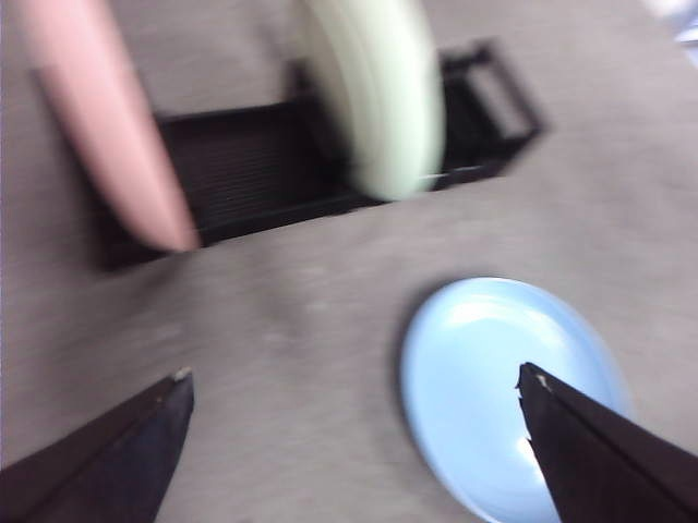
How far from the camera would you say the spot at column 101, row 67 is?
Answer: Maybe 21.3 centimetres.
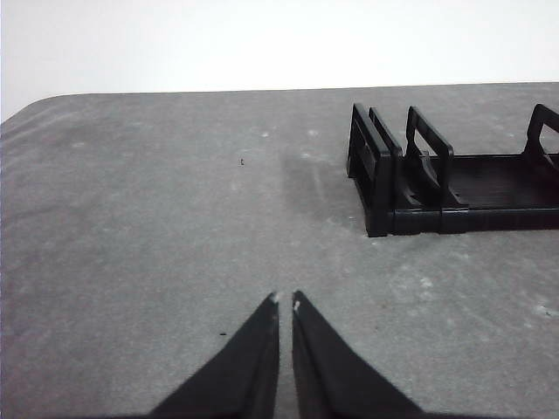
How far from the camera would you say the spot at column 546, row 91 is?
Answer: Maybe 68.3 centimetres.
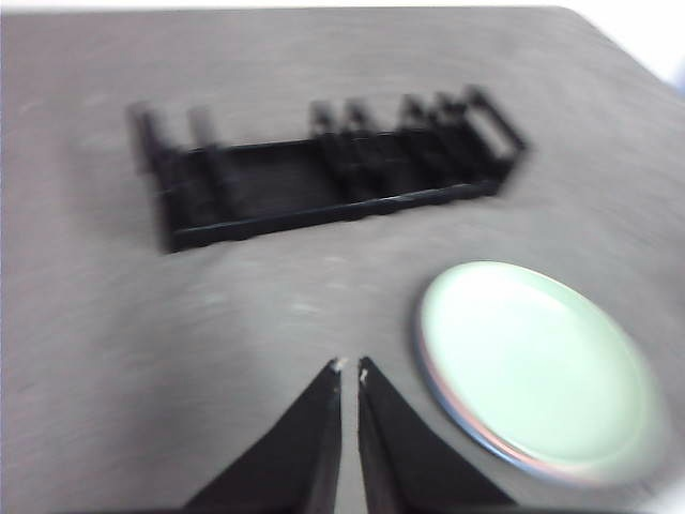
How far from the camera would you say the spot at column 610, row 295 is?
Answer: Maybe 53.8 centimetres.
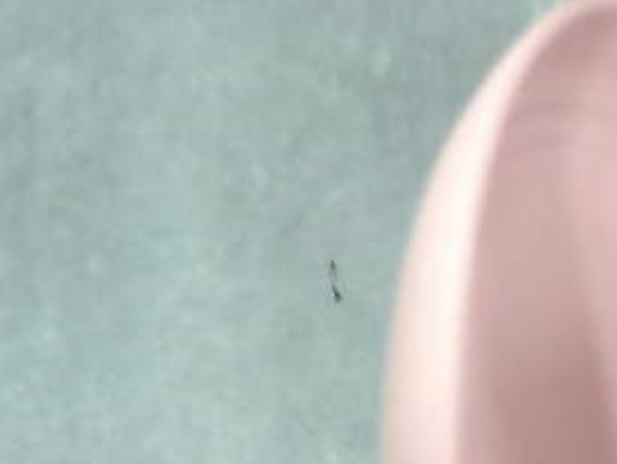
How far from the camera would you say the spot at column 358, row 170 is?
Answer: Maybe 38.3 centimetres.
